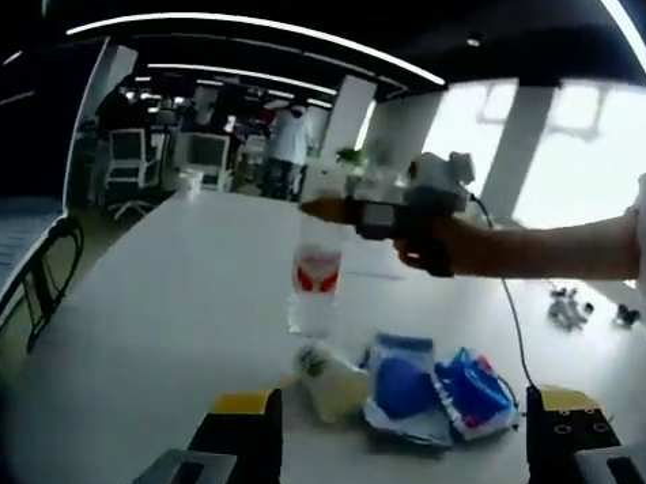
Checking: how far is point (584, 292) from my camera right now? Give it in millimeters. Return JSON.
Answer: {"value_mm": 1089}
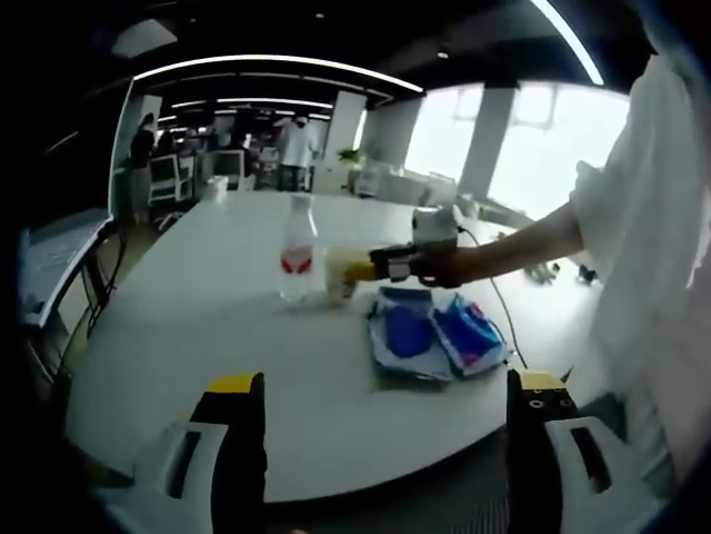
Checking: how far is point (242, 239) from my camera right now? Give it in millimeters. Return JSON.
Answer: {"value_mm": 531}
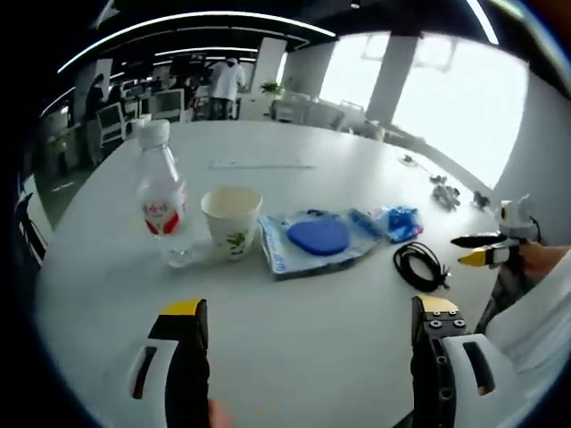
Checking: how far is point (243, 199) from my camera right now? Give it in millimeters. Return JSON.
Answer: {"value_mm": 239}
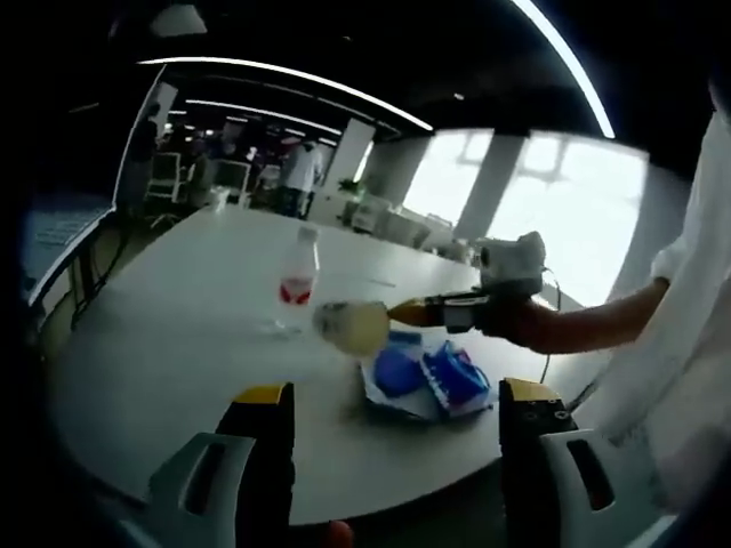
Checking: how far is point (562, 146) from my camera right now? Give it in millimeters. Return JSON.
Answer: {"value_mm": 2045}
